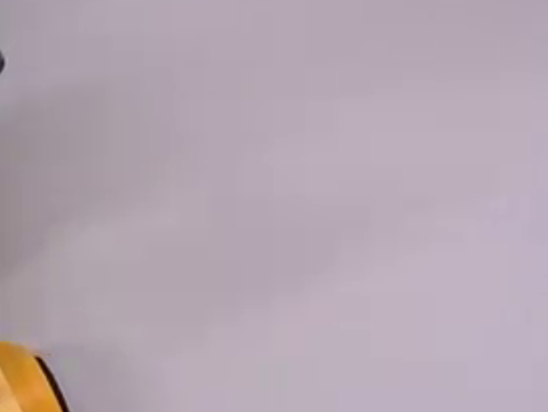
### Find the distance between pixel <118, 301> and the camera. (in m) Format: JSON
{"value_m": 0.307}

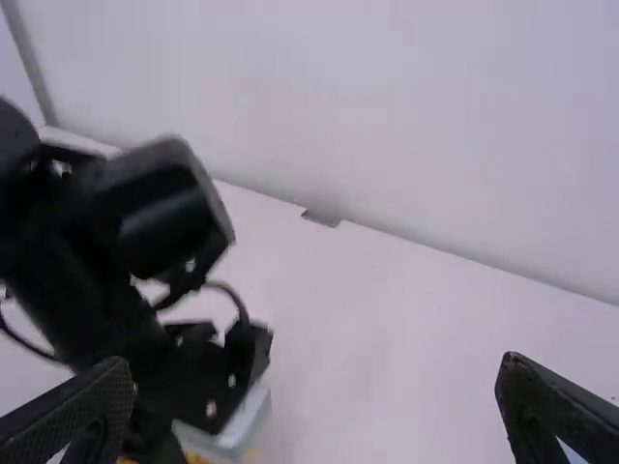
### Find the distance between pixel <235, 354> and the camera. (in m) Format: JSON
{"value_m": 0.221}

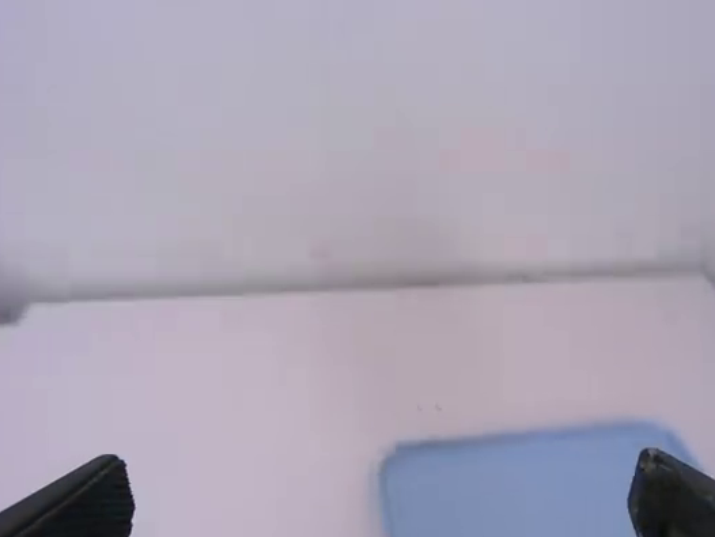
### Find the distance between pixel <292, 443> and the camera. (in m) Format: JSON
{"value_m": 0.436}

